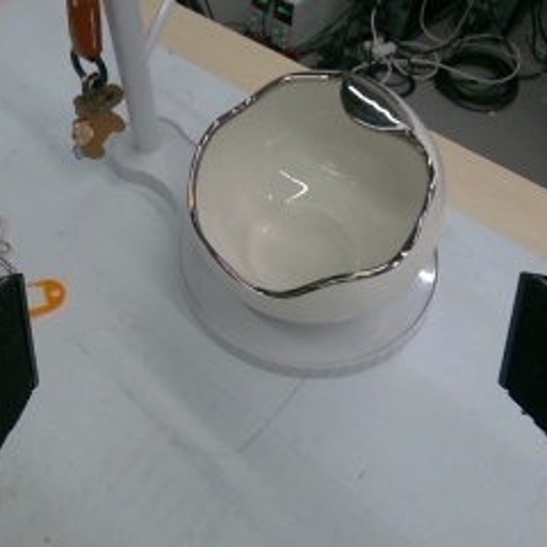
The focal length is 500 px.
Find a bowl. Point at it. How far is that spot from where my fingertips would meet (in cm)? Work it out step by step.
Where the fingertips would meet: at (253, 301), depth ≈ 11.2 cm
Bowl: at (315, 188), depth ≈ 31.6 cm
Ahead = object depth - fingertip depth = 31.6 - 11.2 = 20.4 cm
Right of the fingertips ≈ 5.6 cm
Down from the fingertips ≈ -6.1 cm
Total distance = √(ahead² + right² + down²) = √(20.4² + 5.6² + (-6.1)²) = 22.0 cm
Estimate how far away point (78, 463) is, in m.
0.270
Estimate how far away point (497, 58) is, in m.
1.378
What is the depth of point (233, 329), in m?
0.293
